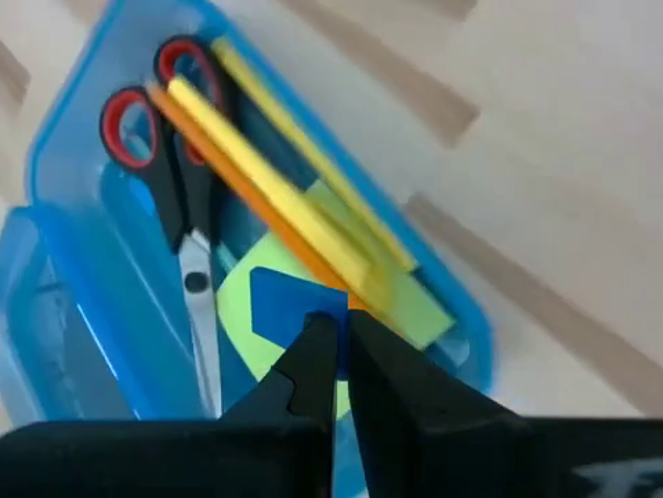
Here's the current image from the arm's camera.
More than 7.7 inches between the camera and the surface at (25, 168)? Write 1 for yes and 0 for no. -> 1
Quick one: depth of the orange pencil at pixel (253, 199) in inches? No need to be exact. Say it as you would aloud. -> seven inches
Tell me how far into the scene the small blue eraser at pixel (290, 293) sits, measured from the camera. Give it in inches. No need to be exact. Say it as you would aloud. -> five inches
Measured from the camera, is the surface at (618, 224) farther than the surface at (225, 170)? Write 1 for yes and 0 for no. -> 0
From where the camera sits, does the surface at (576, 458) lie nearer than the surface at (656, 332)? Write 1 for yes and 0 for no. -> 1
